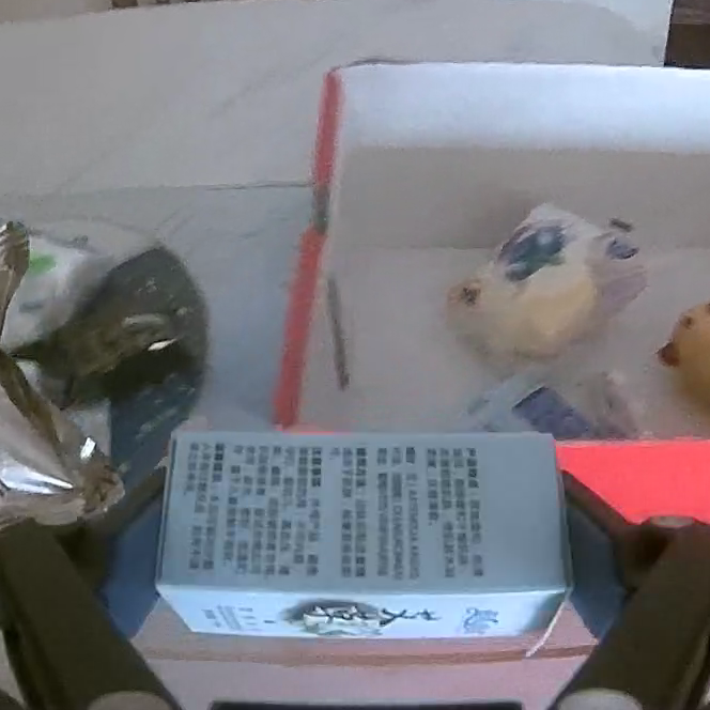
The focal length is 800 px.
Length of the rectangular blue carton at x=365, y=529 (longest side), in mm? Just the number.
59
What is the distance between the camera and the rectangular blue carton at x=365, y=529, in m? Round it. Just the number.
0.11
